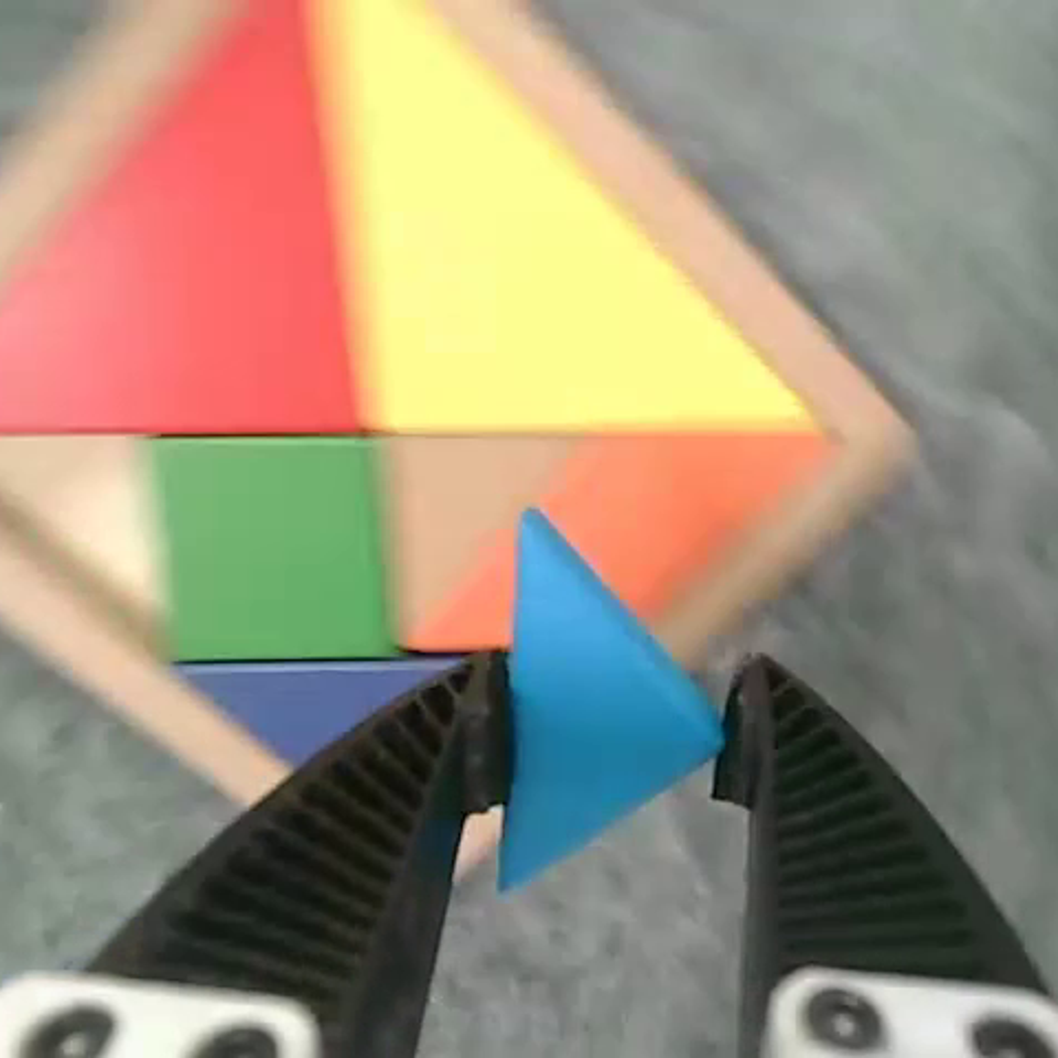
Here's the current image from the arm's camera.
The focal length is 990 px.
Query: Laying a cloth over one half of the frame, left or right, which half leaves the green square uncovered?
Result: Right.
Query: Which edge of the photo, left or right, is the tray at (865,452) farther from?
Result: Left.
Query: Looking at this photo, which side of the green square holds the light blue triangle, left or right?
Result: Right.
Query: For someone standing in front of the camera and facing it, is the tray at (865,452) to their right or left?
Result: Left.
